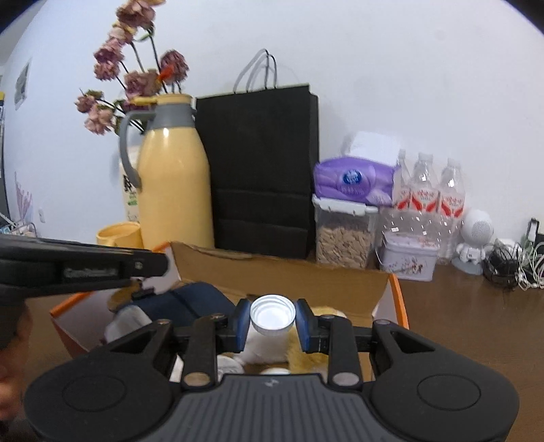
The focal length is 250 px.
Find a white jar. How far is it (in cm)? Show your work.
Position in the image: (273, 316)
Opposite edges: (273, 294), (273, 336)
Size in pixels = 336 - 294 = 42 px
Physical size ~ 2.4 cm
Distance = focal length * physical size / size in pixels = 250 * 2.4 / 42 = 14.3 cm
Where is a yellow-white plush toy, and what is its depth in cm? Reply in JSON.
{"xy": [306, 362], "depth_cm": 18.2}
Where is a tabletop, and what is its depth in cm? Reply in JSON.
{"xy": [476, 305], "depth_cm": 31.2}
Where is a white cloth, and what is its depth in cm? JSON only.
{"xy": [127, 321], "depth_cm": 16.7}
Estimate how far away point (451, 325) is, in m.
0.279
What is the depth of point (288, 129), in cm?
41.1
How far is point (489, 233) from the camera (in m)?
0.382
